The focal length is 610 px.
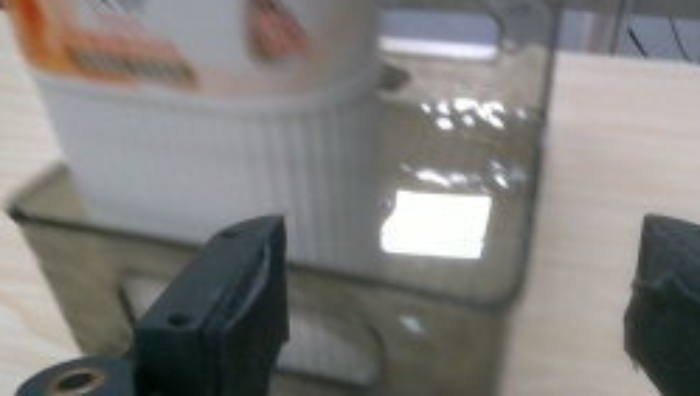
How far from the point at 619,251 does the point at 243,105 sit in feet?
0.641

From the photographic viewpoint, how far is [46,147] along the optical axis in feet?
1.234

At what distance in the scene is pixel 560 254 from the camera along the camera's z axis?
10.57 inches

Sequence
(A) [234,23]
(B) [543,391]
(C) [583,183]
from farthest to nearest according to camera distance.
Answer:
(C) [583,183]
(B) [543,391]
(A) [234,23]

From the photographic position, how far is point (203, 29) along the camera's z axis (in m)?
0.138

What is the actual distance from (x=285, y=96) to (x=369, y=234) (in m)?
0.053

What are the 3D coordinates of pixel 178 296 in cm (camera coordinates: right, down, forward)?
(-2.1, 1.2, 7.7)

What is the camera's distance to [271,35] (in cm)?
13.6

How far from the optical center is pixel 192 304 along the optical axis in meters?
0.075

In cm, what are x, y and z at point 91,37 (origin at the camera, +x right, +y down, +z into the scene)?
(-6.0, -3.7, 14.9)

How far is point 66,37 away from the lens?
152 mm

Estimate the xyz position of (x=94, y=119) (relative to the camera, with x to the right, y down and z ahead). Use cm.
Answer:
(-6.6, -2.0, 16.5)

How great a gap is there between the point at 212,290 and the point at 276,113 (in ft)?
0.253

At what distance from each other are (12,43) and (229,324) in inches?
20.73

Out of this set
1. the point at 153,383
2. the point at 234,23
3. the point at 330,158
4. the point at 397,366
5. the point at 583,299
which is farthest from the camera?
the point at 583,299

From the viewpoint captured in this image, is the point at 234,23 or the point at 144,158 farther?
the point at 144,158

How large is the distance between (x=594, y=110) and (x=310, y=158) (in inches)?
10.74

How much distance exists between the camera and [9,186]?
13.52 inches

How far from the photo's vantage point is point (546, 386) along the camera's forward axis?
21.4 cm

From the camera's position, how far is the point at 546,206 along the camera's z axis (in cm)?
29.7

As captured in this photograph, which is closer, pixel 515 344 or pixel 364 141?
pixel 364 141

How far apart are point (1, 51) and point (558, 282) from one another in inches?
18.09

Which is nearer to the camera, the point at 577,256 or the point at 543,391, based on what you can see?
the point at 543,391
